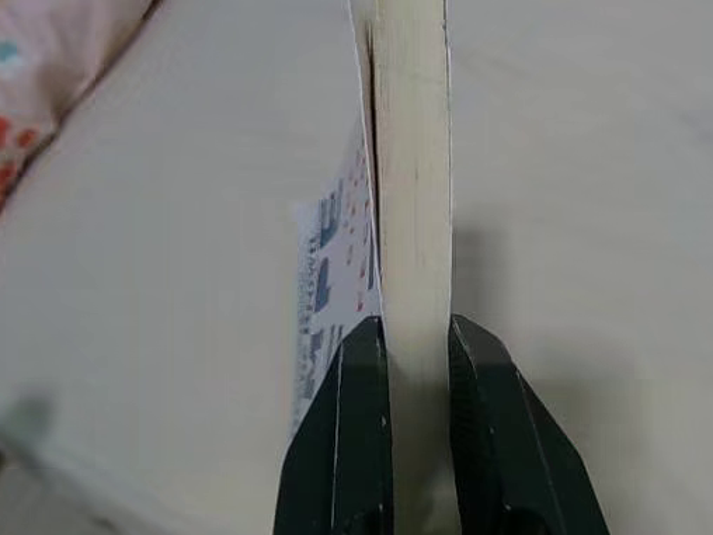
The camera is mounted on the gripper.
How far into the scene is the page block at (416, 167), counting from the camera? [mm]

109

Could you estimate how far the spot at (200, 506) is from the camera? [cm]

34.1

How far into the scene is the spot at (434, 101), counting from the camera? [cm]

11.4

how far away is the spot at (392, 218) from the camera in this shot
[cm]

10.5

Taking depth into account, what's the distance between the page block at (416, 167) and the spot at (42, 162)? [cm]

66.8

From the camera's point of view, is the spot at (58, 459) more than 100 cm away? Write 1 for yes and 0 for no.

0

